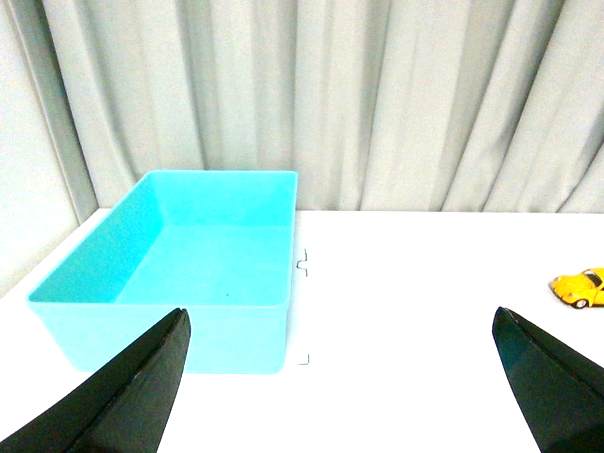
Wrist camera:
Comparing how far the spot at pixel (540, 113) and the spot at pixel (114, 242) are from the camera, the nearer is the spot at pixel (114, 242).
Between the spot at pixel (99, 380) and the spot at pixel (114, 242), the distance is 46.5 centimeters.
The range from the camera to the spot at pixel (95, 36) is 53.0 centimeters.
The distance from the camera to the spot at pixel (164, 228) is 63.4 centimeters.
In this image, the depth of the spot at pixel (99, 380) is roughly 7.2 centimeters.
